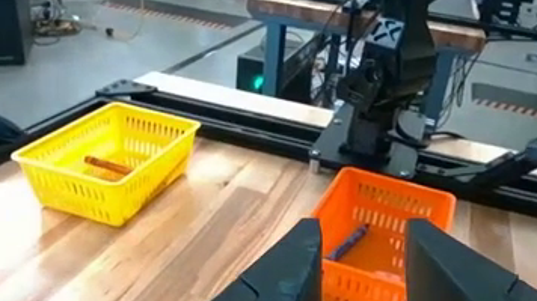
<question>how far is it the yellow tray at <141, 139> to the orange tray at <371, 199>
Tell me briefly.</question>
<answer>0.274 meters or so.</answer>
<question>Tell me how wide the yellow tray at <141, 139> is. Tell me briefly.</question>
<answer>Something like 0.168 meters.</answer>
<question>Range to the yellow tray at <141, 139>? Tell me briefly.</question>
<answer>The depth is 0.560 meters.</answer>
